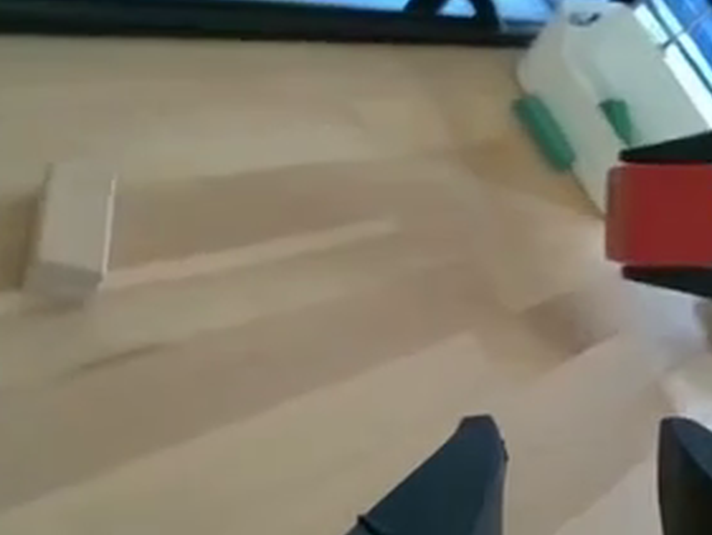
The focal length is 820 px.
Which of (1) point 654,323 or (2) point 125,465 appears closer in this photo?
(2) point 125,465

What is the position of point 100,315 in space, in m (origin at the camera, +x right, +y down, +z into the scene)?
(-0.120, 0.024, 0.415)

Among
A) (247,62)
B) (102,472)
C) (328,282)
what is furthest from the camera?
(247,62)

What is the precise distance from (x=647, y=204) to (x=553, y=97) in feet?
1.735

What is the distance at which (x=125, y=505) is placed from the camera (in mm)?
370

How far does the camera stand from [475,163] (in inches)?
26.17

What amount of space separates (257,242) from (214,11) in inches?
6.63

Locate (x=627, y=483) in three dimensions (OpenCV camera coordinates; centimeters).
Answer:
(19.2, 15.3, 55.5)

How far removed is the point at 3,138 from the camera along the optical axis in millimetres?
442

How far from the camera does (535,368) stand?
567 mm

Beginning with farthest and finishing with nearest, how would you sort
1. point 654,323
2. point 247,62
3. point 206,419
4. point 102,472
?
point 654,323, point 247,62, point 206,419, point 102,472

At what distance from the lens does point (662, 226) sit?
23.1 cm

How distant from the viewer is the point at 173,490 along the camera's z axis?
1.265ft

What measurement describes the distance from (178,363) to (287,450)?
2.73 inches

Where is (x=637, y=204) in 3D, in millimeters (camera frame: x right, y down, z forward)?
(82, -19, 231)

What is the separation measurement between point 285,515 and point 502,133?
1.379ft

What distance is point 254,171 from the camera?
52.4cm

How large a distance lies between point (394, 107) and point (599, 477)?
1.036 ft

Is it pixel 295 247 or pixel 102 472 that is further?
pixel 295 247

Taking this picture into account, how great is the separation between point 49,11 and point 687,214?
1.267ft

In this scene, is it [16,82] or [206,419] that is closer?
[206,419]

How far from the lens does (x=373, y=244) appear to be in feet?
1.789

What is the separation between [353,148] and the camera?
590 mm
